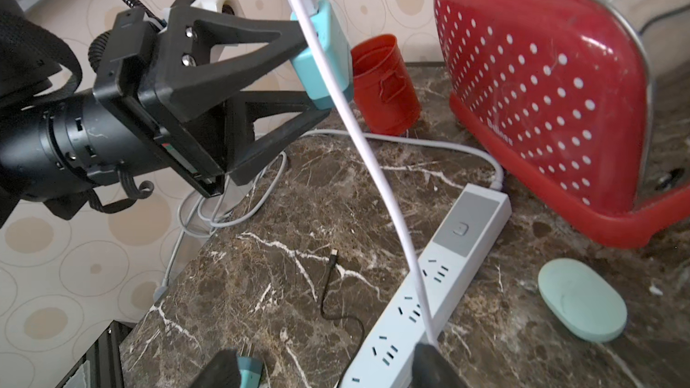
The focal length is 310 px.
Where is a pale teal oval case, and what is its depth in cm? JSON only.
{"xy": [581, 301], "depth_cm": 23.3}
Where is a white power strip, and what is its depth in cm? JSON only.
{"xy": [410, 318], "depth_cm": 28.6}
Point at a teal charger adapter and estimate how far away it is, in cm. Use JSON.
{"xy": [336, 52], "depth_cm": 17.4}
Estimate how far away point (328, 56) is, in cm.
16.7
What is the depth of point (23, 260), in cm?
51.0
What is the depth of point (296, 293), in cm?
41.5
